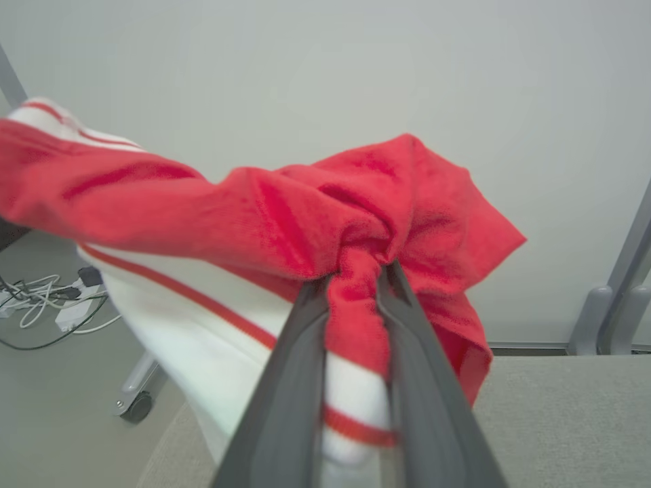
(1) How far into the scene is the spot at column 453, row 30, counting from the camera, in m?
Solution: 0.382 m.
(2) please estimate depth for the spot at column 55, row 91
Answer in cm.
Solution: 53.4 cm.
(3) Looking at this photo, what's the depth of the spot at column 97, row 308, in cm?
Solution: 110.1 cm.
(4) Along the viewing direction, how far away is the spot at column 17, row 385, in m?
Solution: 0.937 m.
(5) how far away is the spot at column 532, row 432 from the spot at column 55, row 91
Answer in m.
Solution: 0.775 m.
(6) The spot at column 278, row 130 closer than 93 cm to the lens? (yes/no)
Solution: Yes.
